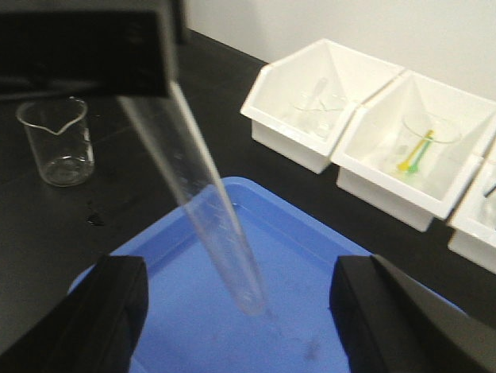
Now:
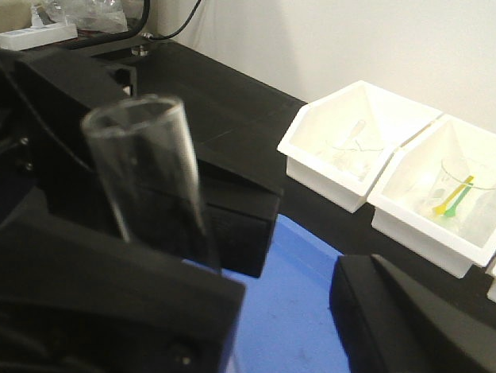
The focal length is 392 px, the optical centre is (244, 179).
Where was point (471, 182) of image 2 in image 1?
[431, 136]
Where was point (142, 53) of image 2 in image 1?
hidden
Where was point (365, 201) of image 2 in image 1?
[330, 161]
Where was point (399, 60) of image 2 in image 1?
[361, 15]
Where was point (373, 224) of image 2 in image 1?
[338, 184]
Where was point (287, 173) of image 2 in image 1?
[252, 137]
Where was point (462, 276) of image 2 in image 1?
[424, 229]
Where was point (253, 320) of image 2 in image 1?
[221, 285]
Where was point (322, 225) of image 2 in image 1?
[288, 188]
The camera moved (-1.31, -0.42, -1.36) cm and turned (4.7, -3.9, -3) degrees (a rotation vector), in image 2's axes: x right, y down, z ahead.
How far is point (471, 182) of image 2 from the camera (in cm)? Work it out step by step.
Match in image 1: (431, 136)
Lens distortion: small
Corrected for the turn = (431, 136) rotated by (-4.7, 3.9, 3) degrees = (465, 178)
Disparity in x = 465 - 471 = -6 px, too small to triangulate
Depth by eye ~ 50.2 cm
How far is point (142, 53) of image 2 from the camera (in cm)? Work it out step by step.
Match in image 1: hidden, so can't triangulate
Depth by eye ~ 101.4 cm
